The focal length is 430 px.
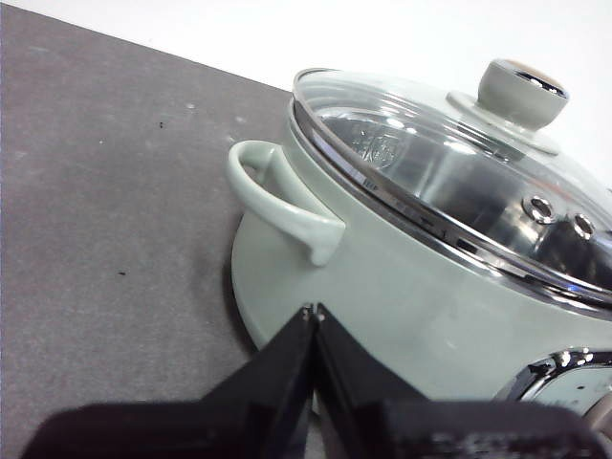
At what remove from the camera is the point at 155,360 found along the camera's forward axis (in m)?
0.237

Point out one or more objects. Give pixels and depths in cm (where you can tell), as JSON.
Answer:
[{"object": "steamer", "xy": [383, 276], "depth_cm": 17.8}, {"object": "lid", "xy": [449, 162]}]

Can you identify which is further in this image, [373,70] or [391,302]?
[373,70]

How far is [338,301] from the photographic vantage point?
0.638ft

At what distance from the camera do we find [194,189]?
15.41 inches

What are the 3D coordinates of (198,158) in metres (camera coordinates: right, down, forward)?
(-0.117, -0.073, 0.442)

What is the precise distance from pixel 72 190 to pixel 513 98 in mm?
306

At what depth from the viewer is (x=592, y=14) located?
0.776 metres

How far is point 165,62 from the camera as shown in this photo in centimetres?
64.4

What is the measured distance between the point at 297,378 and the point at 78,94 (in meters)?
0.474

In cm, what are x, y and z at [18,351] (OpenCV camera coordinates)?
(-14.5, 6.0, 21.4)

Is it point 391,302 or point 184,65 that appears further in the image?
point 184,65

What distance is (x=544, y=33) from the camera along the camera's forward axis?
30.90 inches

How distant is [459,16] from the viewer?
745mm

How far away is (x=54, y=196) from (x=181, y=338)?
0.153 m

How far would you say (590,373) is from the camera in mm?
179

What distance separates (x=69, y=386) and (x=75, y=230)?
0.122 m

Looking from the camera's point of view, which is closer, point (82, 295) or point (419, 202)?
point (419, 202)
